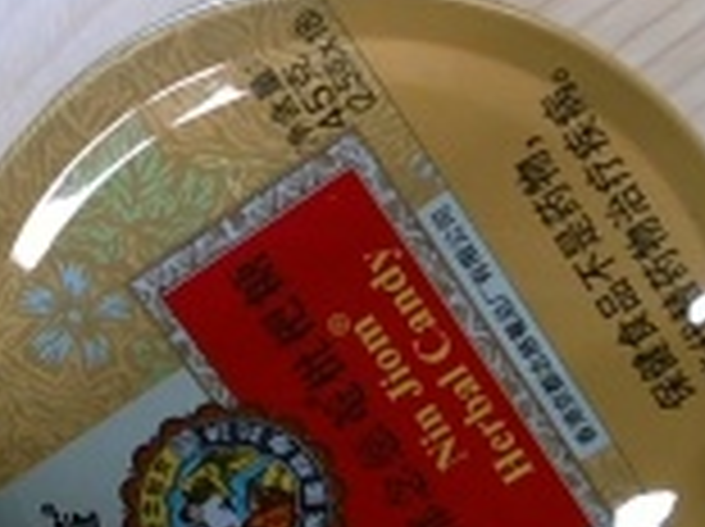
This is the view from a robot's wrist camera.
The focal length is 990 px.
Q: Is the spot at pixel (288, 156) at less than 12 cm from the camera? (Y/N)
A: Y
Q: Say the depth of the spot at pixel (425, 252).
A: 7.0 cm
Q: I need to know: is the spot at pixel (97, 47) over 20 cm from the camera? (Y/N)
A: N
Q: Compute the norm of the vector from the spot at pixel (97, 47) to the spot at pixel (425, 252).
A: 7.4 cm
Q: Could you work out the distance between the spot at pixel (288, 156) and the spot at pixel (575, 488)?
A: 3.2 cm
